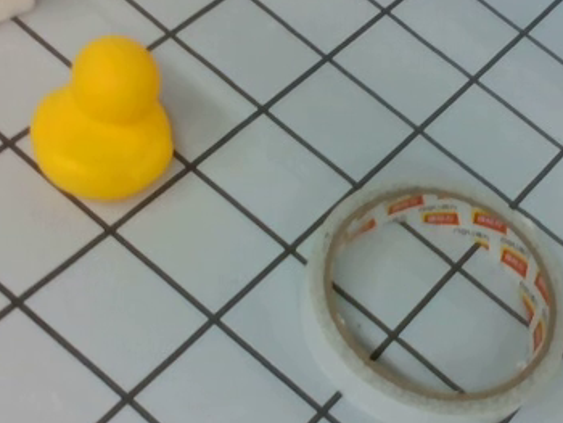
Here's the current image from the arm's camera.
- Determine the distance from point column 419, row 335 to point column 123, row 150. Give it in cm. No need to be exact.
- Between point column 419, row 335 and point column 123, row 150, the distance is 12 centimeters.
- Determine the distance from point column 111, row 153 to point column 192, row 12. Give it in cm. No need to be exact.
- Between point column 111, row 153 and point column 192, row 12, the distance is 9 centimeters.
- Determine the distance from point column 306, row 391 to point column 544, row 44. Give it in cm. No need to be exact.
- Between point column 306, row 391 and point column 544, row 44, the distance is 20 centimeters.
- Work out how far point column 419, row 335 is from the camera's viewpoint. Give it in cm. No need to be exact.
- The depth of point column 419, row 335 is 34 centimeters.
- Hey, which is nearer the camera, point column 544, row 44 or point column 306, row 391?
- Of point column 544, row 44 and point column 306, row 391, the shallower in depth is point column 306, row 391.
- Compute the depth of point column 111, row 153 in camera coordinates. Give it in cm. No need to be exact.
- Point column 111, row 153 appears at a camera distance of 33 centimeters.
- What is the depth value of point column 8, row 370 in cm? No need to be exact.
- From the viewpoint of this photo, point column 8, row 370 is 31 centimeters away.
